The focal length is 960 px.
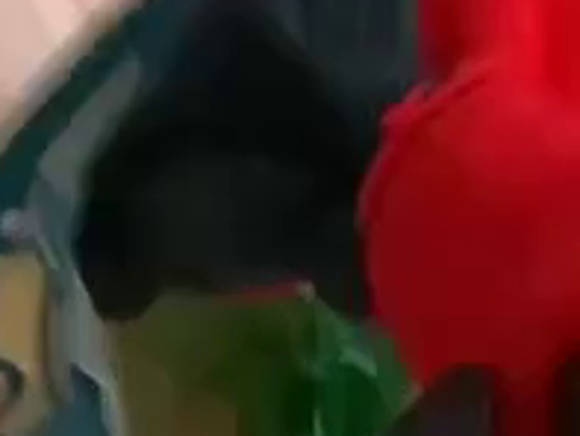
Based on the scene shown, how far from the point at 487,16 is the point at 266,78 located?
0.033m

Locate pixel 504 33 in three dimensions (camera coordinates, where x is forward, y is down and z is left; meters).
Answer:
(0.120, -0.024, -0.028)

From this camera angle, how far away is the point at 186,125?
5.58 inches

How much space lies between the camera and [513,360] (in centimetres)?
10.2

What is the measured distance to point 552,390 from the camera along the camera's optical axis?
101 mm

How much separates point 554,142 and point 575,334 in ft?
0.073

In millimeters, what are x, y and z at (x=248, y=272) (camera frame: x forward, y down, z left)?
(137, 8, 5)

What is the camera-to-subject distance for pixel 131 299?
0.144 metres

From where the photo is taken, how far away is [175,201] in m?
0.141

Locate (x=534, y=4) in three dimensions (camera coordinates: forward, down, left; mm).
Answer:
(126, -29, -33)

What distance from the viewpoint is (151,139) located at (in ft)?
0.472

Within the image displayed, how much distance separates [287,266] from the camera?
134 mm

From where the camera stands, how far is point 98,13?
0.292m

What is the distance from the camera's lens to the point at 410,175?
0.367 ft
